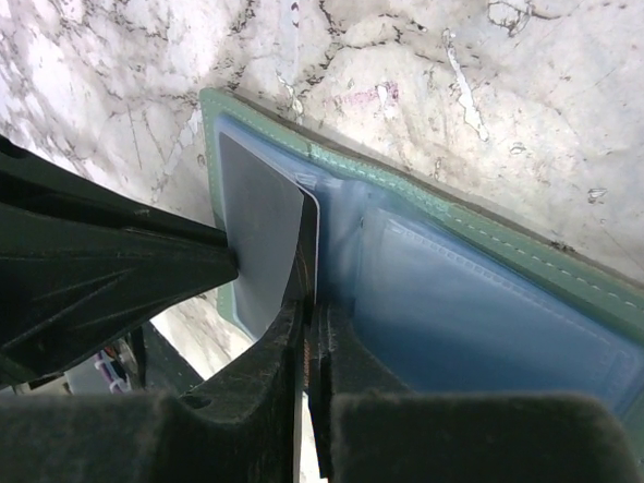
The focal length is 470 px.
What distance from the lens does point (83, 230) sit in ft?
0.482

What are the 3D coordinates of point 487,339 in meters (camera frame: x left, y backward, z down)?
(-0.038, -0.105, 0.022)

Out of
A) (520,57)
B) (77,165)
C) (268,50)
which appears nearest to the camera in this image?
(520,57)

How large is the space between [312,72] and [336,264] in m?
0.054

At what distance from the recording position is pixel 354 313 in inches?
5.36

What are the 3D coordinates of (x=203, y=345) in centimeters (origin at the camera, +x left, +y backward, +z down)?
(6.6, -26.6, 5.8)

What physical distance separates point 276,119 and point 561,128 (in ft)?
0.285

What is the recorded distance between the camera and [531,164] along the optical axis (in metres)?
0.093

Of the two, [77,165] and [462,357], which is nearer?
[462,357]

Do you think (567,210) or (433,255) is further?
(433,255)

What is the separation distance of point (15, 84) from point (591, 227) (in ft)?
1.440

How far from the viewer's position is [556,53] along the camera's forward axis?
3.26 inches

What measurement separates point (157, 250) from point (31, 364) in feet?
0.188

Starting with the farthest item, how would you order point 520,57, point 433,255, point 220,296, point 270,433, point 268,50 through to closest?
1. point 220,296
2. point 268,50
3. point 433,255
4. point 520,57
5. point 270,433

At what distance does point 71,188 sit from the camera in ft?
0.509

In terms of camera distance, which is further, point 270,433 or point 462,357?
point 462,357

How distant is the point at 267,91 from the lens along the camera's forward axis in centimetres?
14.7

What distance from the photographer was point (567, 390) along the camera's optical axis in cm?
9.5

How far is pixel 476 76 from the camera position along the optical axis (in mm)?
95

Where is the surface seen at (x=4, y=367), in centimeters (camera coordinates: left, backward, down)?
(10.4, -15.6, 4.2)

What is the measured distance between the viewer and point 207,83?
172 millimetres

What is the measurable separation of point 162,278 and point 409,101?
0.108 m

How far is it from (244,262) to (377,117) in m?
0.081
